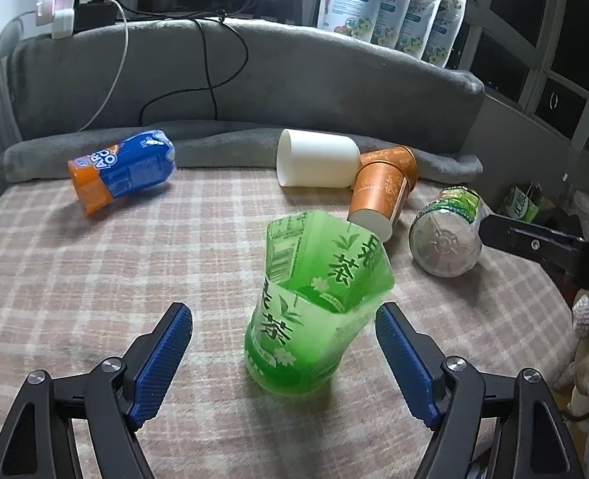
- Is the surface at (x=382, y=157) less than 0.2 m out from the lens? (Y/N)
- N.
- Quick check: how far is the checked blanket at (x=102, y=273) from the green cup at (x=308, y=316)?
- About 0.209 m.
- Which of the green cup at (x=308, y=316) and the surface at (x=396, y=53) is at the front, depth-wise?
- The green cup at (x=308, y=316).
